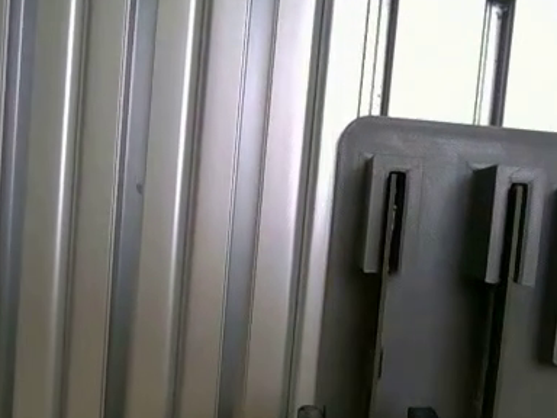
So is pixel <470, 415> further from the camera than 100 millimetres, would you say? Yes.
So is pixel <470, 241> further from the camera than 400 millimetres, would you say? No.
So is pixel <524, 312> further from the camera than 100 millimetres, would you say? Yes.
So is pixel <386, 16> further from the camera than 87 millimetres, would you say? Yes.
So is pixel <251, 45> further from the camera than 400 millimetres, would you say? No.
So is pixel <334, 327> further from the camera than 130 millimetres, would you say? Yes.
